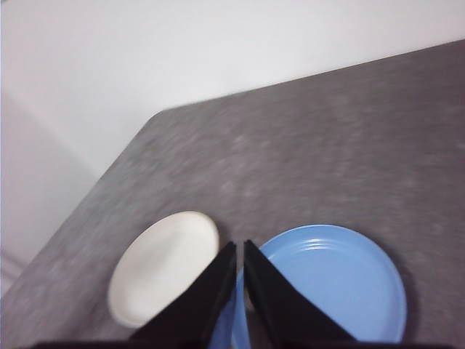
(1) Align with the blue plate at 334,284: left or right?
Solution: right
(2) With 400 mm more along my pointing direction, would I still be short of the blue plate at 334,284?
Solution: No
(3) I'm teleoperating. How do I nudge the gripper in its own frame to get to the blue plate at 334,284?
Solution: Right: 113 mm / down: 191 mm / forward: 211 mm
